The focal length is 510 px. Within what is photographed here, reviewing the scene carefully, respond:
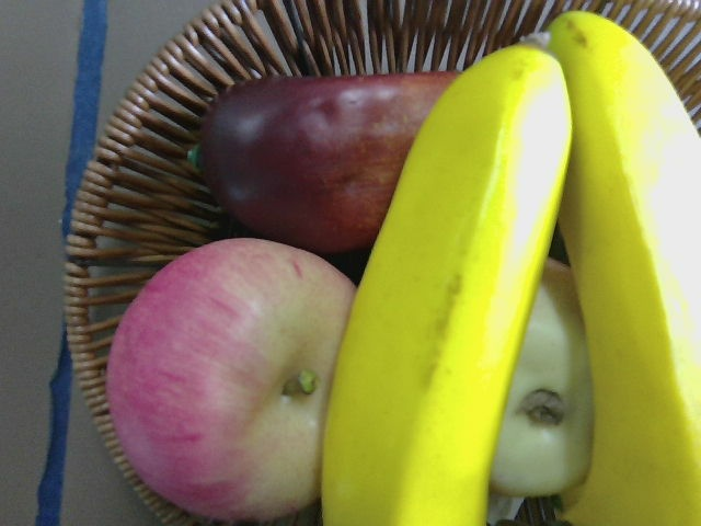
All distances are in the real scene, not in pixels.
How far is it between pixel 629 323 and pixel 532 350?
2.7 centimetres

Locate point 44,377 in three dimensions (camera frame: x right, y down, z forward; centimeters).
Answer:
(-12.6, 4.8, 20.8)

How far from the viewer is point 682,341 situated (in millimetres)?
113

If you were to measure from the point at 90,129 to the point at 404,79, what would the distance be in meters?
0.128

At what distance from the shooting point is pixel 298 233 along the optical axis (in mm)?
156

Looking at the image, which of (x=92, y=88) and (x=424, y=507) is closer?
(x=424, y=507)

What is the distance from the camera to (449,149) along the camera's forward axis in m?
0.120

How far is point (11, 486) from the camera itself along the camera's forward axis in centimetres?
21.1

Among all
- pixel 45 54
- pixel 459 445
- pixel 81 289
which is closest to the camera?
pixel 459 445

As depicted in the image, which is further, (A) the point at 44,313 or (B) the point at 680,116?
(A) the point at 44,313

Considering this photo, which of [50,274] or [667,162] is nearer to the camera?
[667,162]

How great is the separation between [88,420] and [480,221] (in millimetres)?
185

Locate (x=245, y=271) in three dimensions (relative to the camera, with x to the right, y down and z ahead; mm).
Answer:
(-28, 3, 135)

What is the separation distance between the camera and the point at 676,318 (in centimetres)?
11.4

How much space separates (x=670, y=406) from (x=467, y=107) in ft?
0.269

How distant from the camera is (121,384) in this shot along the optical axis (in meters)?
0.136

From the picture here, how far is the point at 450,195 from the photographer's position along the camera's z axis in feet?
0.382

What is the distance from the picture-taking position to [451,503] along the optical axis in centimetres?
11.3

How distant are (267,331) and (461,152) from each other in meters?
0.065

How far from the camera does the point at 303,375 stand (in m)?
0.136

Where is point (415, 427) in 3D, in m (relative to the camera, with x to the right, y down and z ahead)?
(0.014, 0.037, 0.112)

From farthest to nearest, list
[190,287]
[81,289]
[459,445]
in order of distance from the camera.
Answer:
1. [81,289]
2. [190,287]
3. [459,445]
